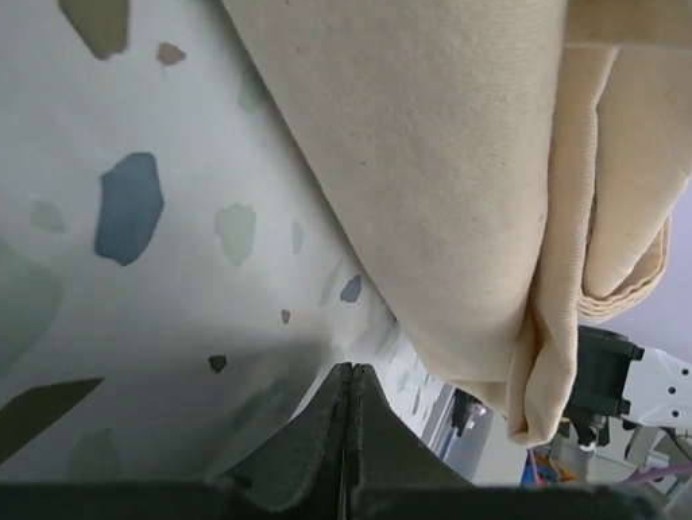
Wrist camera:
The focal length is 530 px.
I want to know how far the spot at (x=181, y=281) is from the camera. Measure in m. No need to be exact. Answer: 0.09
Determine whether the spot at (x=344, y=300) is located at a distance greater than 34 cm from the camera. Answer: No
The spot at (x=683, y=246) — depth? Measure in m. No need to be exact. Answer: 0.66
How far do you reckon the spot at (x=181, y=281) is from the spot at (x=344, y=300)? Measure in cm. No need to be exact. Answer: 8
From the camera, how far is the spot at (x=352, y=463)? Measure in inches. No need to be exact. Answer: 3
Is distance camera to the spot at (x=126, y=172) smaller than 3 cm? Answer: No
